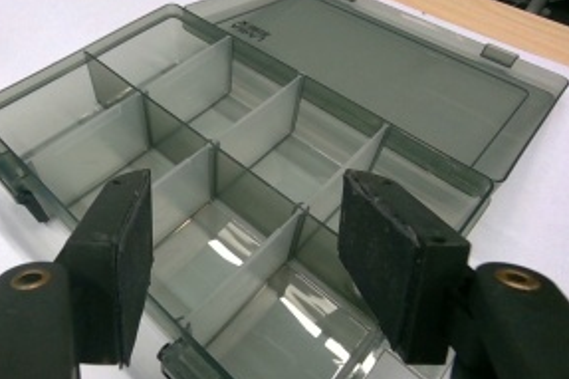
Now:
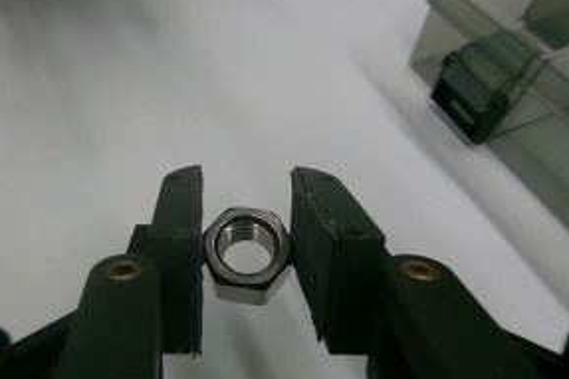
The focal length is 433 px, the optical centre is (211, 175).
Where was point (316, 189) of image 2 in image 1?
on the gripper
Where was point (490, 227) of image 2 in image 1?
hidden
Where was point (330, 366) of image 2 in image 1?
out of view
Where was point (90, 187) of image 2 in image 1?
out of view
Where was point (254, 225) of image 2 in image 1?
out of view
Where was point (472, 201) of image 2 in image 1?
hidden
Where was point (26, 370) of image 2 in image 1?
on the gripper
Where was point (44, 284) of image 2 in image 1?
out of view
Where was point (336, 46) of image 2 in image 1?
out of view
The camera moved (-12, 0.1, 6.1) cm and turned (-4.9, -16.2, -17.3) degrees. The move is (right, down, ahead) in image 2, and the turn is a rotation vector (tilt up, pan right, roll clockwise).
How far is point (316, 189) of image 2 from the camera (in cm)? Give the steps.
Match in image 1: it moves with the camera, so can't triangulate
Depth ≈ 8.7 cm
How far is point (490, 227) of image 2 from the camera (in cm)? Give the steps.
Match in image 1: hidden, so can't triangulate
Depth ≈ 14.7 cm
